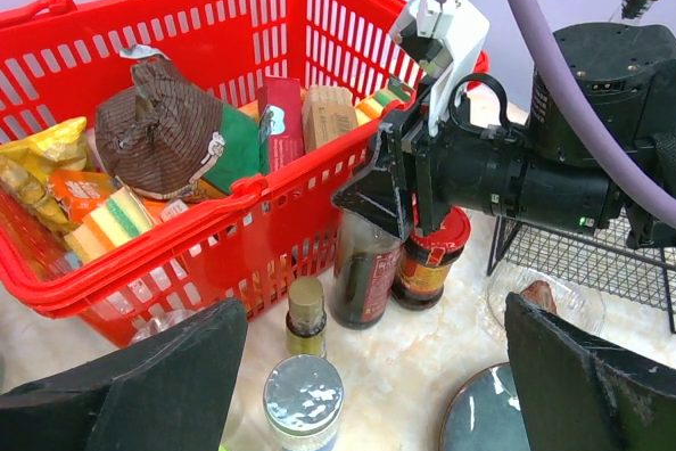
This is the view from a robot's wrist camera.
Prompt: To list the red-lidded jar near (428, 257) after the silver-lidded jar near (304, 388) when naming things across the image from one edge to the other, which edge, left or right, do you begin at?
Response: Left.

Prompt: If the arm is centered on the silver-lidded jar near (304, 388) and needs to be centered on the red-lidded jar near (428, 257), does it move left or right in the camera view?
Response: Right.

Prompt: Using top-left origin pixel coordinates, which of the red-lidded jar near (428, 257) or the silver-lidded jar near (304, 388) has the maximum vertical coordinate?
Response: The silver-lidded jar.

